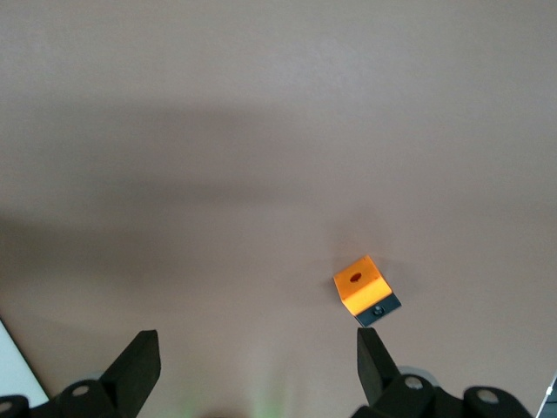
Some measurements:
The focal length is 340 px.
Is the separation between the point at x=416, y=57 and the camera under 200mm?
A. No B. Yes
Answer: A
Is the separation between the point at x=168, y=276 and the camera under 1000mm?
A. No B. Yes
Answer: B
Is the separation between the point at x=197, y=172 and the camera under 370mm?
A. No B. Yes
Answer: A
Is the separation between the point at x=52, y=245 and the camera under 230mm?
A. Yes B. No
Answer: B
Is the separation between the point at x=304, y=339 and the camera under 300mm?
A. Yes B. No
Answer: B
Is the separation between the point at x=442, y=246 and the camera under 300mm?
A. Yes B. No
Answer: B
